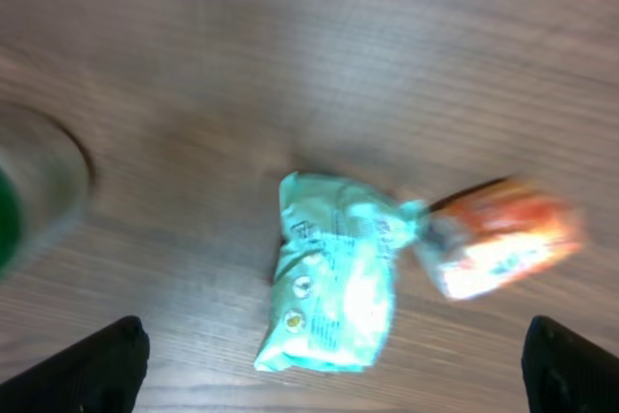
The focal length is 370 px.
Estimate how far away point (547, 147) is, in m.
0.234
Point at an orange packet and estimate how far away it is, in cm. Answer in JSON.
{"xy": [500, 234], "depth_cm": 19.8}
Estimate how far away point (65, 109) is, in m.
0.197
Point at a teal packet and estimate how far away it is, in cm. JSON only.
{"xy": [339, 281], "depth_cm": 19.1}
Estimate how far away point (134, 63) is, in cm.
19.4
